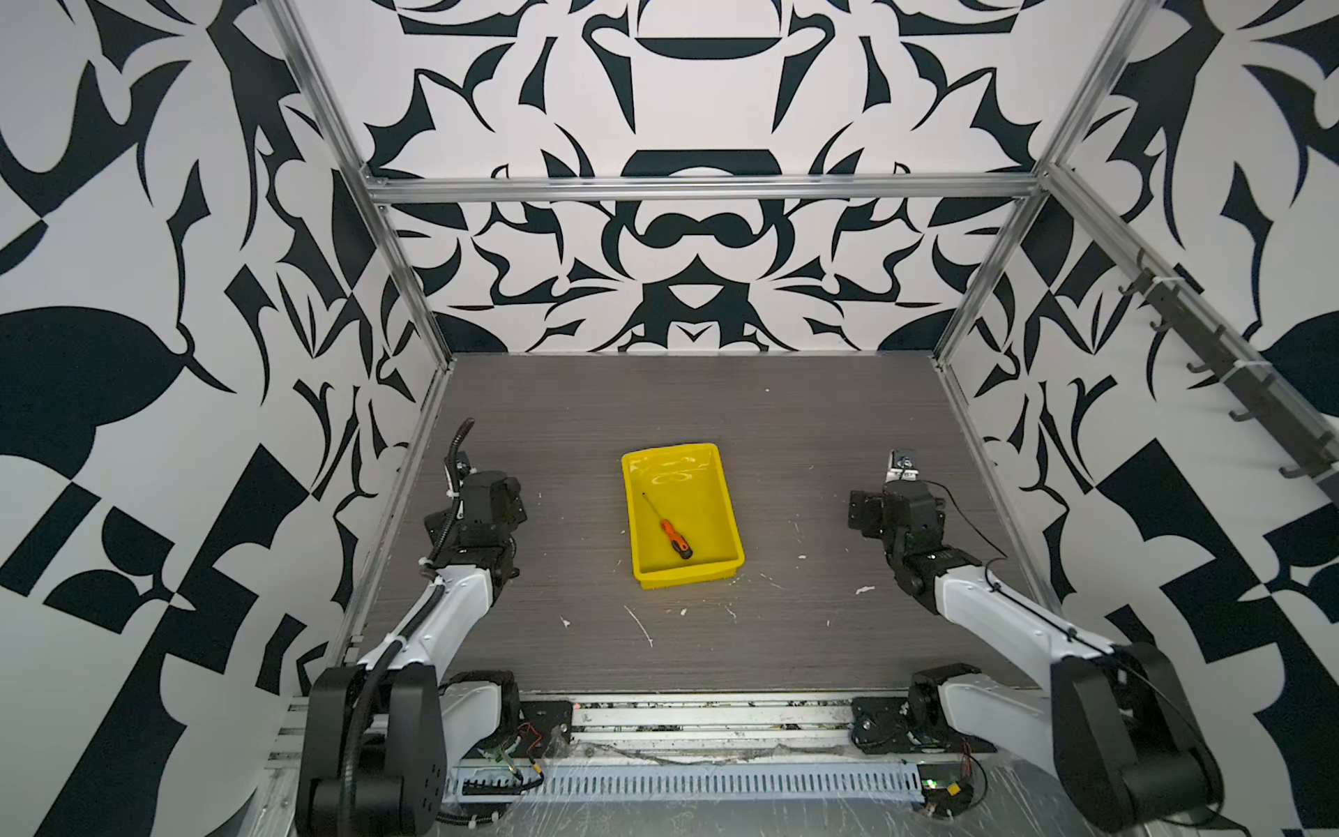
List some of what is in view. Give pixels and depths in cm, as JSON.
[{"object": "orange black screwdriver", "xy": [678, 545], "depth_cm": 91.3}, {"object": "yellow plastic bin", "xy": [685, 528], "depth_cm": 94.6}]
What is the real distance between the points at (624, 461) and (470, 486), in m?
0.331
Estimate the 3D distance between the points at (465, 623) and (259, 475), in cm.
40.0
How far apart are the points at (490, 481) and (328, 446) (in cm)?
38.7
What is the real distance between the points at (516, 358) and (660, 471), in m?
0.492
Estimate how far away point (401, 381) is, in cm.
112.4
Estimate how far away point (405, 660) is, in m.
0.455
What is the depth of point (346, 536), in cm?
92.1
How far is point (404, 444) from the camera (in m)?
1.115
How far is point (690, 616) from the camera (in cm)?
86.4
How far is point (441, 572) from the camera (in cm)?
60.0
